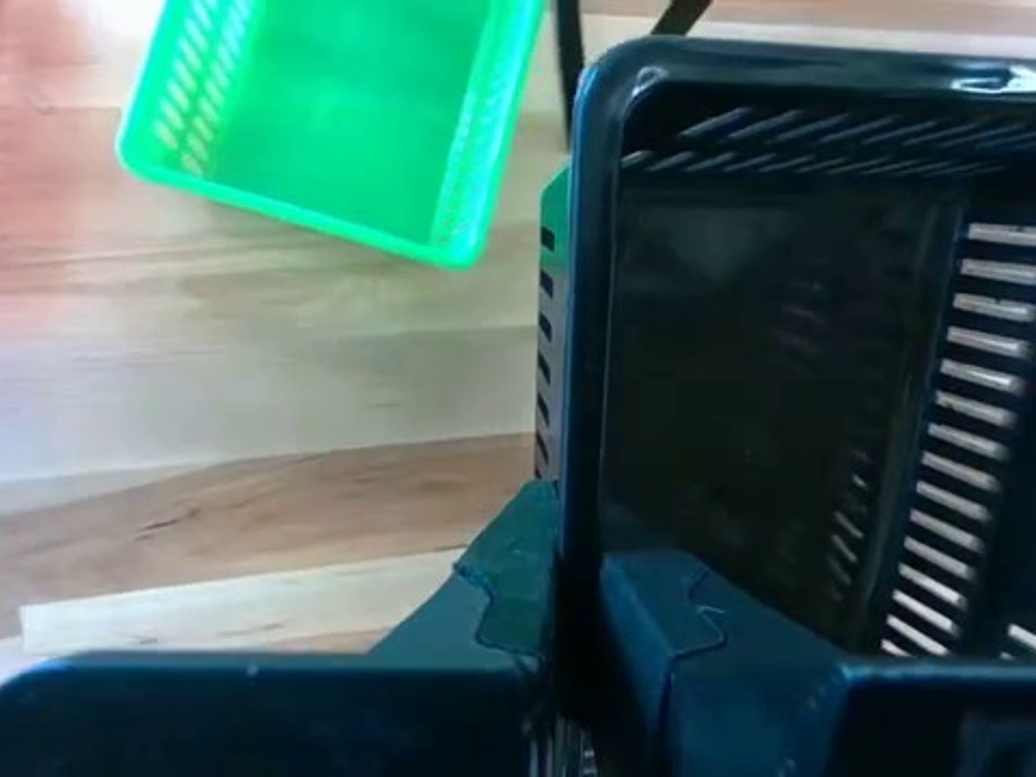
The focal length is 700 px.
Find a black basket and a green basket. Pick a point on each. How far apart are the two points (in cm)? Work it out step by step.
Black basket: at (870, 238), depth ≈ 15.5 cm
Green basket: at (322, 115), depth ≈ 27.5 cm
Offset across the image ≈ 17.2 cm
Depth offset = 27.5 - 15.5 = 12.0 cm
Distance = √(offset across the image² + depth offset²) = √(17.2² + 12.0²) = 21.0 cm
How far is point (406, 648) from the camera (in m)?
0.059
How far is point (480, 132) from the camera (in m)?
0.263
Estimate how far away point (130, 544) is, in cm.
25.6
